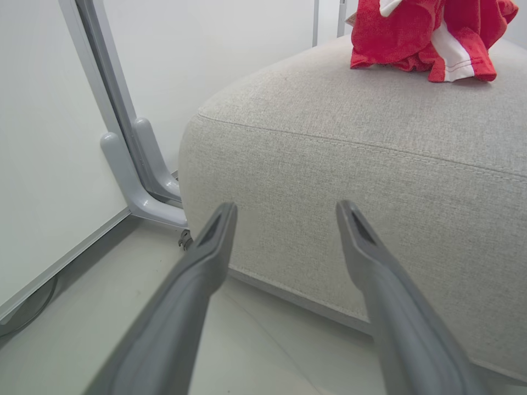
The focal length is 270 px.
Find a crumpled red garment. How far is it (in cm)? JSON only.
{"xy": [397, 38], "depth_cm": 32.1}
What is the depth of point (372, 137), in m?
0.25
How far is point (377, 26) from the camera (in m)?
0.32
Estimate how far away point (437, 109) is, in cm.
25.7
